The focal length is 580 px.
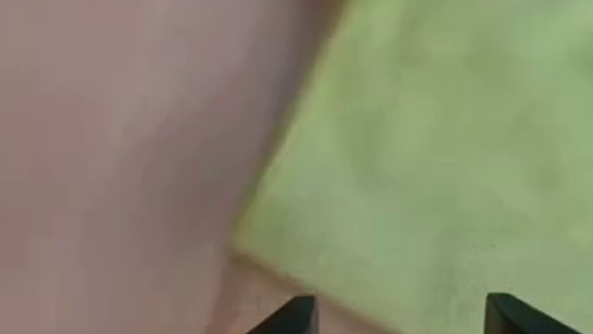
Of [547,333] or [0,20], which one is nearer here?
[547,333]

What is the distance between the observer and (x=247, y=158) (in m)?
0.149

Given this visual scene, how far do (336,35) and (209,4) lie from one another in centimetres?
3.4

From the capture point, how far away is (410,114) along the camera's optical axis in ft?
0.526

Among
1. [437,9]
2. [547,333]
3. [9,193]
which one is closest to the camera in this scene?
[547,333]

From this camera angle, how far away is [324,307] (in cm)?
14.3

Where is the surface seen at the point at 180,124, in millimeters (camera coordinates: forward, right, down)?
(149, -28, -10)

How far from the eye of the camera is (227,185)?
0.147 m

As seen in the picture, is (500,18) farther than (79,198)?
Yes

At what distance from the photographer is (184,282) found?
13.9 centimetres

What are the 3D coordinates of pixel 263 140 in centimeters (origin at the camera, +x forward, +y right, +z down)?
(15.1, -0.8, -0.6)

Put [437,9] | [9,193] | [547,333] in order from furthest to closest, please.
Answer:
[437,9] → [9,193] → [547,333]

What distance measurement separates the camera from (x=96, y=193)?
141 mm

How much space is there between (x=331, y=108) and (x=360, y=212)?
0.029 metres

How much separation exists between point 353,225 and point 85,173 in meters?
0.066

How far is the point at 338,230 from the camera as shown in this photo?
0.148 meters

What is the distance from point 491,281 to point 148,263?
89 millimetres

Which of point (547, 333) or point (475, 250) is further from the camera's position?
point (475, 250)

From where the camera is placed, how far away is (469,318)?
14.8cm

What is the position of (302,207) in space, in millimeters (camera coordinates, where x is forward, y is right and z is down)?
(148, 2, 10)

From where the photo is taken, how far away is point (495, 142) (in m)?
0.163

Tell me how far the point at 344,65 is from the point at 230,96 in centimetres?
3.2

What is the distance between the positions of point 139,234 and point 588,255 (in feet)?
0.401
